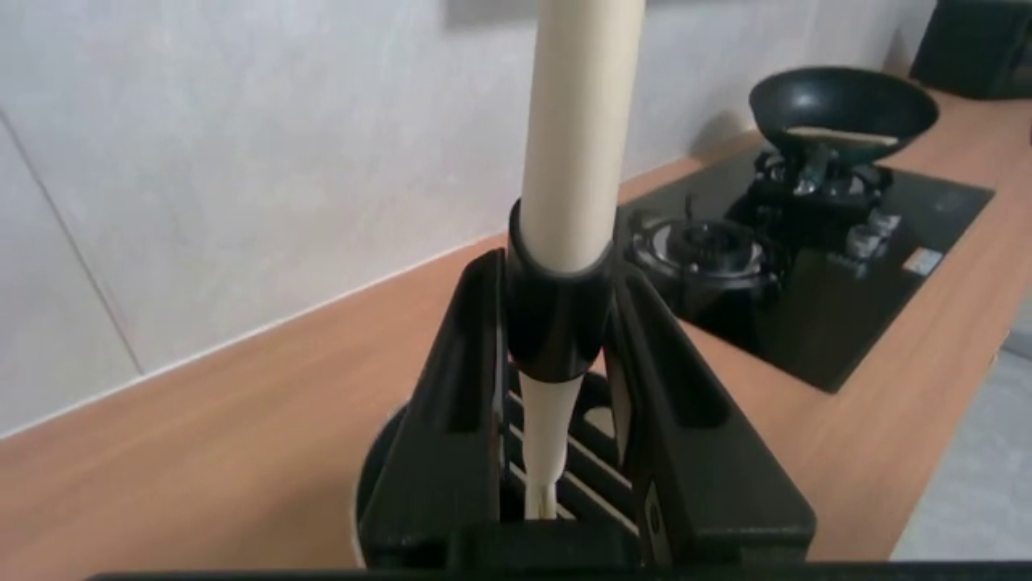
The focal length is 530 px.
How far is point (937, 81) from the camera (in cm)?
135.9
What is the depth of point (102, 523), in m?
0.405
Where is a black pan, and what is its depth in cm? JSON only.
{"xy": [832, 97], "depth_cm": 91.3}
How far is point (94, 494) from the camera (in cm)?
42.6
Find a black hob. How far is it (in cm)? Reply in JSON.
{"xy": [786, 257], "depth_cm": 67.2}
